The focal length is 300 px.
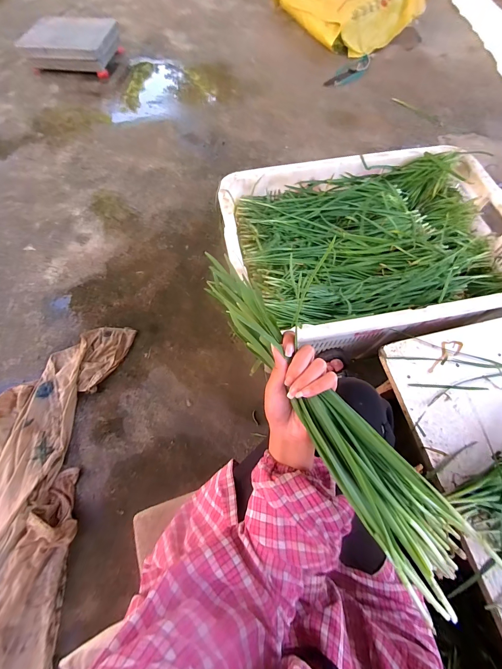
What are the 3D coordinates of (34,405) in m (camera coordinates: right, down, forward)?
(-0.564, 0.182, 0.808)

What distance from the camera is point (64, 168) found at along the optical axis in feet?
3.879

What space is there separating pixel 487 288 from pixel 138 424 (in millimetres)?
910

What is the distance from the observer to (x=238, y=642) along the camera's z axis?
258mm

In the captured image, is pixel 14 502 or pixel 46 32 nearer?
pixel 14 502

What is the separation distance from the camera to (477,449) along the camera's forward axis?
52.5cm

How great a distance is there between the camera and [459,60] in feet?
4.569

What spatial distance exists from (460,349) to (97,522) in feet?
2.902

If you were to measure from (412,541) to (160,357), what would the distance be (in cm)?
77.3

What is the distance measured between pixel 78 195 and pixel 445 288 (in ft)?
4.103

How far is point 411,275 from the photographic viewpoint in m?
0.631

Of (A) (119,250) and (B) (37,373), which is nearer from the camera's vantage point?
(B) (37,373)

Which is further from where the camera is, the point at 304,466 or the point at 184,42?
the point at 184,42

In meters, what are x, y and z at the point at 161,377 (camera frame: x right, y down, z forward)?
(-0.256, 0.121, 0.870)

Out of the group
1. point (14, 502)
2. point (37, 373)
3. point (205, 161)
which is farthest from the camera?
point (205, 161)

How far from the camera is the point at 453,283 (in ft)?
2.072

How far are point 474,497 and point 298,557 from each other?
14.03 inches

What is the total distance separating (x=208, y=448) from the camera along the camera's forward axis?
0.800 metres

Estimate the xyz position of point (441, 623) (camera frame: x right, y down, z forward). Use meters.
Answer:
(0.388, 0.585, 0.631)

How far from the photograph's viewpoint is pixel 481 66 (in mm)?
1374

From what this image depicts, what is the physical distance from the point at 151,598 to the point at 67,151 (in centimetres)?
153.1

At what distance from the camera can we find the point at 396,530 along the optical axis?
23.6cm

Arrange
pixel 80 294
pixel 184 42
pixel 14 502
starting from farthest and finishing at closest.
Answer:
1. pixel 184 42
2. pixel 80 294
3. pixel 14 502
